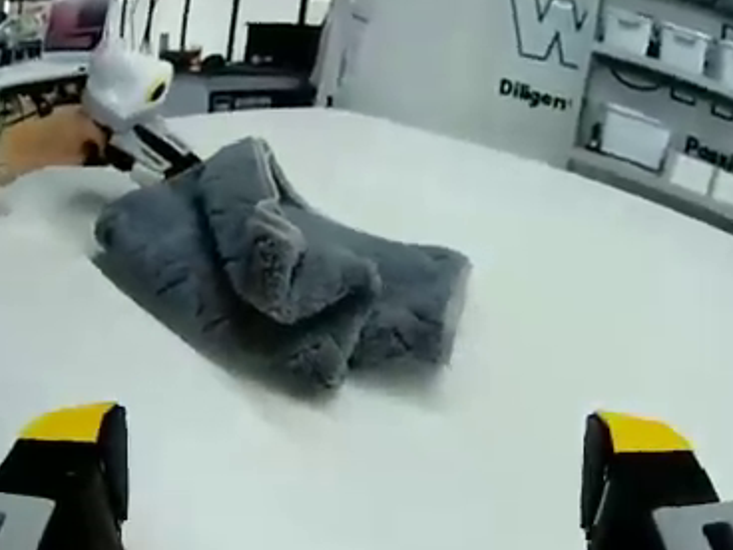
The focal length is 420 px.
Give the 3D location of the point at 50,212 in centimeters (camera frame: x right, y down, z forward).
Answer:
(-32.2, -5.4, 33.8)

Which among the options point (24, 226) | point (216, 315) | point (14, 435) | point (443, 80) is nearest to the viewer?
point (14, 435)

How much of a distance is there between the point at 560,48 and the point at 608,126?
0.70 meters

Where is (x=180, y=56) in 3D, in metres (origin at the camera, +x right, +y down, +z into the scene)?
(-1.230, -1.414, 2.305)

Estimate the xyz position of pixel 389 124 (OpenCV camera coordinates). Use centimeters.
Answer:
(6.8, -42.7, 114.6)

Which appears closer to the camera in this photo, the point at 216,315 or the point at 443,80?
the point at 216,315

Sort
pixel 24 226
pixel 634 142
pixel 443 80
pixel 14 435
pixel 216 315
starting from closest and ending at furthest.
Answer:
1. pixel 14 435
2. pixel 216 315
3. pixel 24 226
4. pixel 634 142
5. pixel 443 80

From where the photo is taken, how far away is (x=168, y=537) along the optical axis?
13.0 centimetres

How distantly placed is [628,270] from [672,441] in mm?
461

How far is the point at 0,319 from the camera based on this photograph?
19.8 centimetres

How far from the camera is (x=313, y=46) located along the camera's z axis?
3.21 metres

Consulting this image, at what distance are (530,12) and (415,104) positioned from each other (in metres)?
1.05

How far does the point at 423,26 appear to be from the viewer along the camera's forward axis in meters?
2.50

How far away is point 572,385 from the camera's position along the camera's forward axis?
0.26 m

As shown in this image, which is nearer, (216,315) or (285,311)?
(285,311)

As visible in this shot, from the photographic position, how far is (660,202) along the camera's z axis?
2.10 m

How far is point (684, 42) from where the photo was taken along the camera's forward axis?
56.29 inches

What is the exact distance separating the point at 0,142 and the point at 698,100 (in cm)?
299.7

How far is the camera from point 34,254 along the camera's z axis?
271 millimetres

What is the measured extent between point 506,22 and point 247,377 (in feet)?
9.33

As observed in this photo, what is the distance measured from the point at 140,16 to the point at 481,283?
6.63 m

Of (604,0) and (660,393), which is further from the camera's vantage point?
(604,0)

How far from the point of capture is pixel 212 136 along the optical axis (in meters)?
0.71
